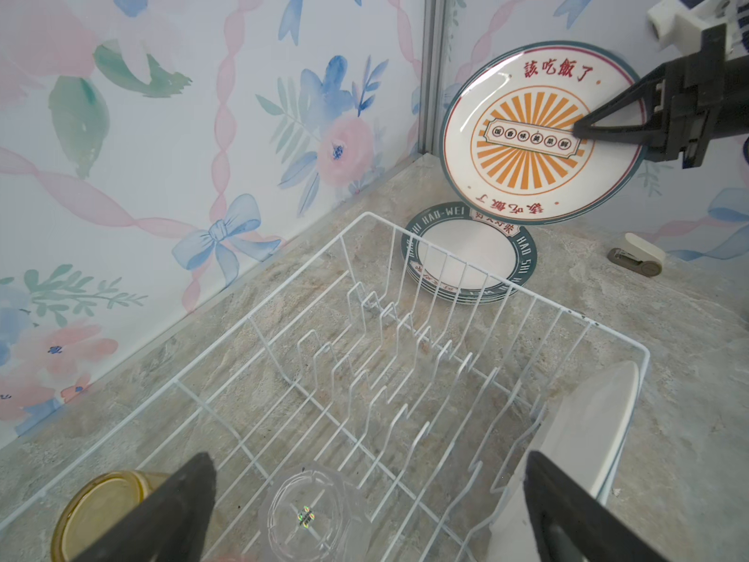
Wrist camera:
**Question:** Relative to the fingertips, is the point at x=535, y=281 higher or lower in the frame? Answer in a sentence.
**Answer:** The point at x=535, y=281 is higher in the frame.

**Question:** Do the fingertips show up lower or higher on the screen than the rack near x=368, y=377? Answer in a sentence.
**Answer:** The fingertips are lower in the photo.

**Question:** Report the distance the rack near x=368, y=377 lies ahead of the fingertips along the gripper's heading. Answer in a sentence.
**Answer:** For the fingertips to be even with the rack near x=368, y=377, the arm must advance 9.8 in.

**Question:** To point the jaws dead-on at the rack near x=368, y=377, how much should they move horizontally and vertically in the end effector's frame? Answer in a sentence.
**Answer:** The sideways and vertical offset from the gripper's axis to the rack near x=368, y=377 is 0.1 in to the right and 7.3 in down.

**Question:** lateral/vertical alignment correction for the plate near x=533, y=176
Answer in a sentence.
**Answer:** In its own frame, the gripper should go toward the plate near x=533, y=176 by 7.5 in to the right and 1.3 in up.

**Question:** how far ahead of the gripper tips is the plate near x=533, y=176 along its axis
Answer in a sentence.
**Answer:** The axial distance from the jaws to the plate near x=533, y=176 is 12.1 in.

